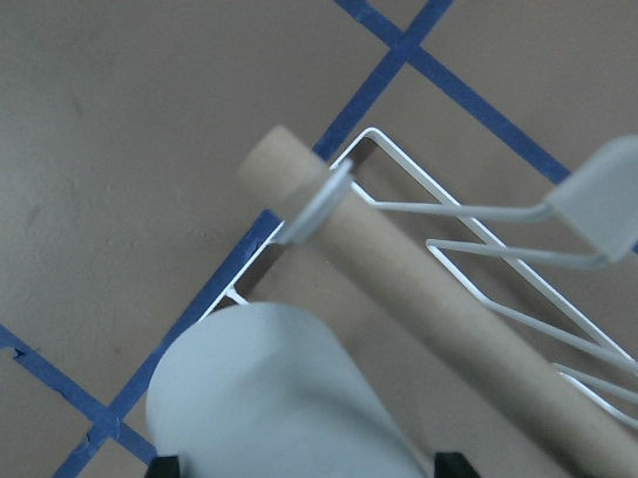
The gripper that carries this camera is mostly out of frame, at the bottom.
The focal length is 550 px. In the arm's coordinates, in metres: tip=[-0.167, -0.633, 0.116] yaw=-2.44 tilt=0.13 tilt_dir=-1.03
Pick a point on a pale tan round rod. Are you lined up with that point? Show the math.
Pale tan round rod: at (440, 304)
Spot straight below the gripper: (305, 477)
Error right in the picture ≈ 0.020 m
Error up in the picture ≈ 0.052 m
Picture right, in the arm's axes = (cos(yaw), sin(yaw)) = (cos(-2.44), sin(-2.44)) = (-0.764, -0.645)
Picture up, in the arm's axes = (-sin(yaw), cos(yaw)) = (0.645, -0.764)
Move = error right × picture right + error up × picture up = 0.020 × (-0.764, -0.645) + 0.052 × (0.645, -0.764) = (0.018, -0.053) m
Goal = tip + move = (-0.167, -0.633) + (0.018, -0.053) = (-0.149, -0.686) m
Length of the move = √(0.018² + (-0.053)²) = 0.056 m
Lined up (within 0.02 m)? 0.056 ≥ 0.02, so no
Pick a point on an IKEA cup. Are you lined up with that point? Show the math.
IKEA cup: at (286, 434)
Spot straight below the gripper: (305, 477)
Error right in the picture ≈ -0.007 m
Error up in the picture ≈ 0.019 m
Picture right, in the arm's axes = (cos(yaw), sin(yaw)) = (cos(-2.44), sin(-2.44)) = (-0.764, -0.645)
Picture up, in the arm's axes = (-sin(yaw), cos(yaw)) = (0.645, -0.764)
Move = error right × picture right + error up × picture up = -0.007 × (-0.764, -0.645) + 0.019 × (0.645, -0.764) = (0.018, -0.010) m
Goal = tip + move = (-0.167, -0.633) + (0.018, -0.010) = (-0.149, -0.643) m
Length of the move = √(0.018² + (-0.010)²) = 0.021 m
Lined up (within 0.02 m)? 0.021 ≥ 0.02, so no
